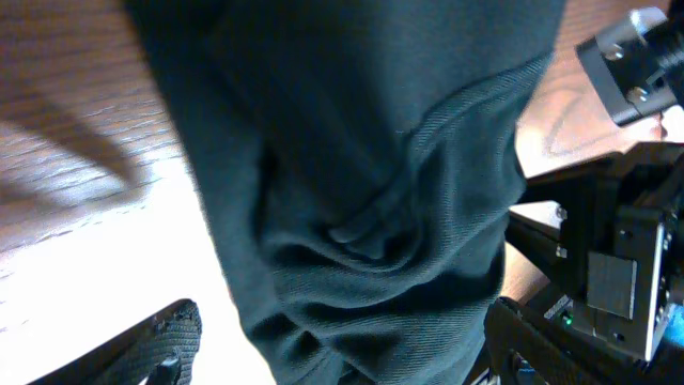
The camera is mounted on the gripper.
Query: Work out where to send the fingers, relative to themselves, to reach the black garment @ [319, 225]. Report lengths in millimeters. Digits only. Positive means right and down and forward.
Result: [-9, -7, 36]
